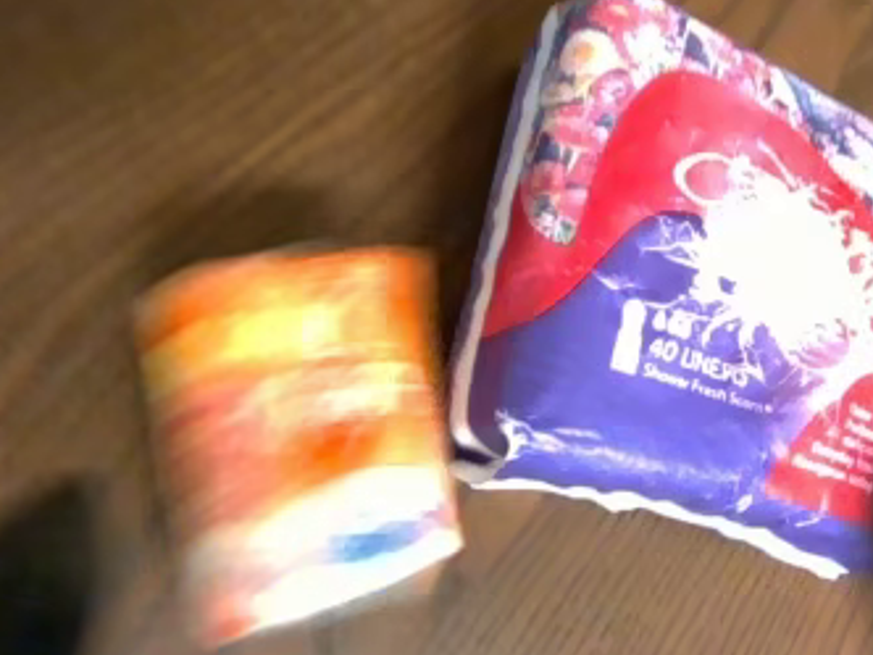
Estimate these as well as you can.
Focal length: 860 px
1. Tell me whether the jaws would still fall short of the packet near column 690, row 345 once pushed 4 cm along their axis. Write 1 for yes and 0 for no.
1
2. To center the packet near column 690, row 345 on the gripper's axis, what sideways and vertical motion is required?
Right: 5.3 cm and down: 3.8 cm.
